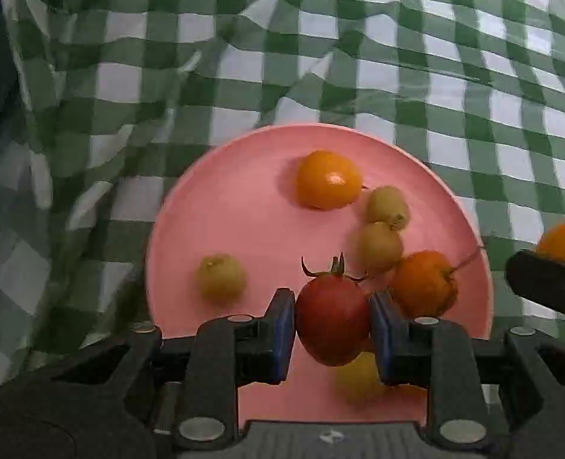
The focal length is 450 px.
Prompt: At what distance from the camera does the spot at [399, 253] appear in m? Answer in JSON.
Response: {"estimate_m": 0.256}

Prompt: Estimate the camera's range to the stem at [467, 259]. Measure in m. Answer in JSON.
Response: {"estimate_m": 0.260}

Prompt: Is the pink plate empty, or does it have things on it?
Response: it has things on it

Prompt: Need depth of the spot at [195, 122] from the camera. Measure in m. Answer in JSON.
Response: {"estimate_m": 0.299}

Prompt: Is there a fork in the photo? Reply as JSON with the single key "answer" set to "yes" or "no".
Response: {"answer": "no"}

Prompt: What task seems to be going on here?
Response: picking up or placing a tomato

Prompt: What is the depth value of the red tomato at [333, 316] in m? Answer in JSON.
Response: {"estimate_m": 0.132}

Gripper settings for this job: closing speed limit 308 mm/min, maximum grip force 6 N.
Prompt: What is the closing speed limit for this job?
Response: 308 mm/min

